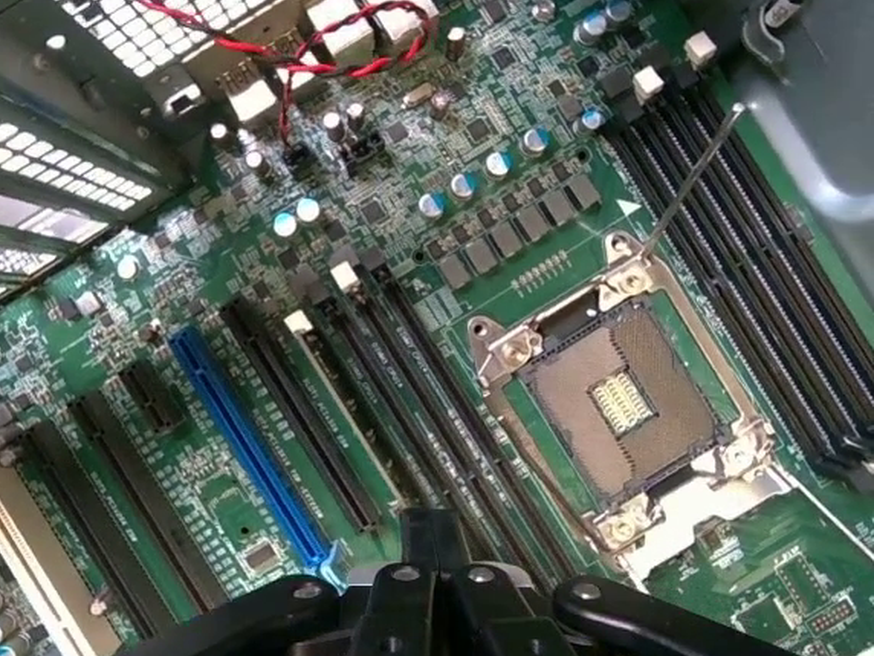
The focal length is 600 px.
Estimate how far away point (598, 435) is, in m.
0.206
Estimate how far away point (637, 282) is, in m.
0.203
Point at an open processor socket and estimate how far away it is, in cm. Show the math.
Position in the image: (622, 395)
Opposite edges: (564, 446), (719, 348)
Apparent size = √((719 − 564)² + (446 − 348)²) = 183 px
Actual size ≈ 6.4 cm
Depth = focal length × actual size ÷ apparent size = 600 × 6.4 ÷ 183 = 21.0 cm
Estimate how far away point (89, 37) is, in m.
0.145
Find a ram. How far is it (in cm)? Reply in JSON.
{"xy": [341, 407], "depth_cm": 20.1}
